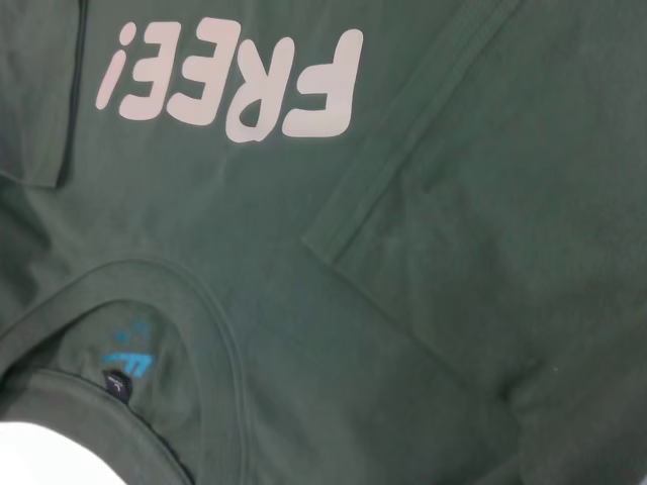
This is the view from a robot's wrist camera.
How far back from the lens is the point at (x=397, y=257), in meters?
Approximately 0.229m.

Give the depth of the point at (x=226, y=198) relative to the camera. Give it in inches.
Approximately 11.1in.

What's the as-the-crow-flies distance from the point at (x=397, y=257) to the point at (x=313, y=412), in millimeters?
Approximately 69mm.

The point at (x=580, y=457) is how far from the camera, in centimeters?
Approximately 18.4cm.

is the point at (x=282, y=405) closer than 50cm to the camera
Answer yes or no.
Yes.

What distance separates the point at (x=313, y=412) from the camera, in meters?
Approximately 0.237m.

